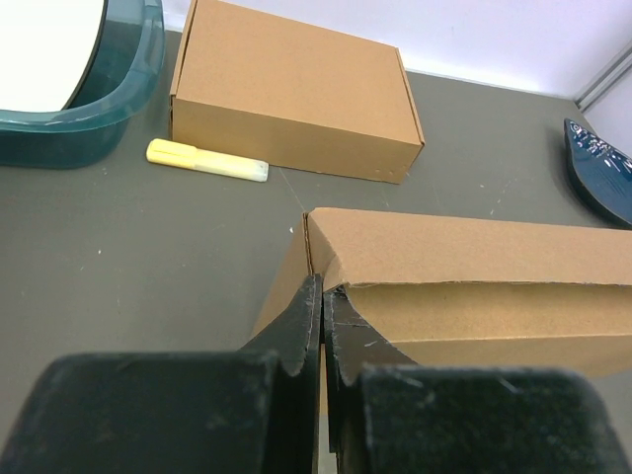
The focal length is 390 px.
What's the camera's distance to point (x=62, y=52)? 34.7cm.
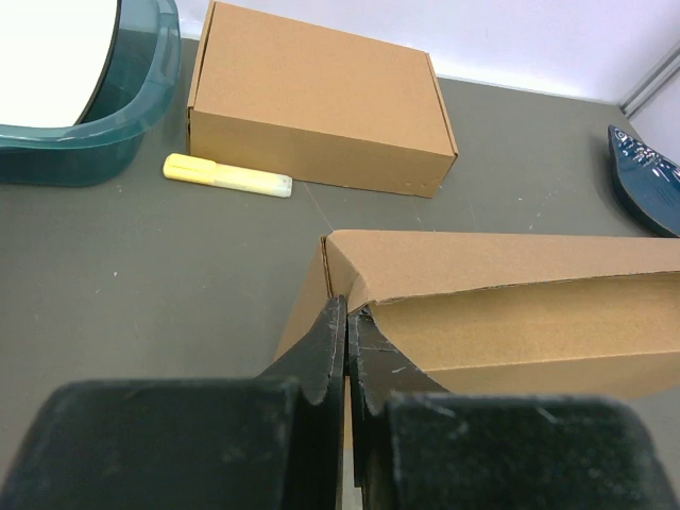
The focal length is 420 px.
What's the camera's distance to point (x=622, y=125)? 69.0cm.
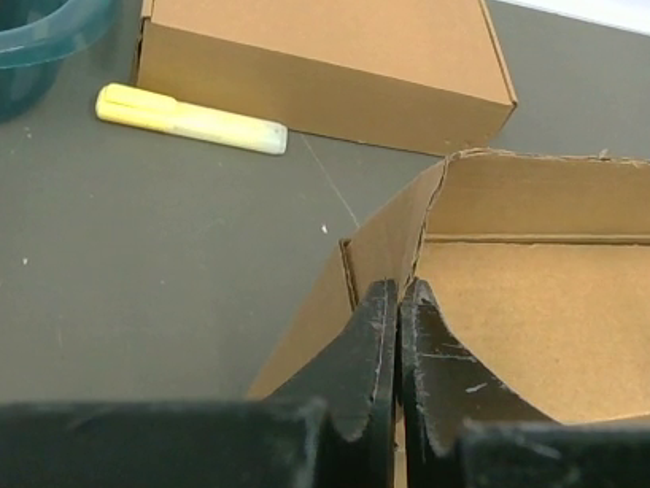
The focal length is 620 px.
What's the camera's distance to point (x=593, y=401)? 19.2cm.
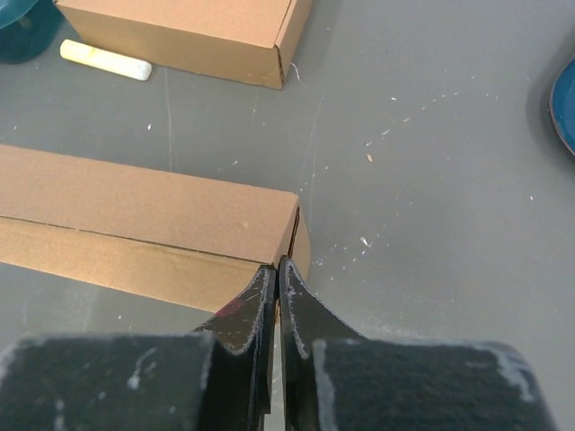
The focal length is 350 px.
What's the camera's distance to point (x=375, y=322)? 33.1cm.
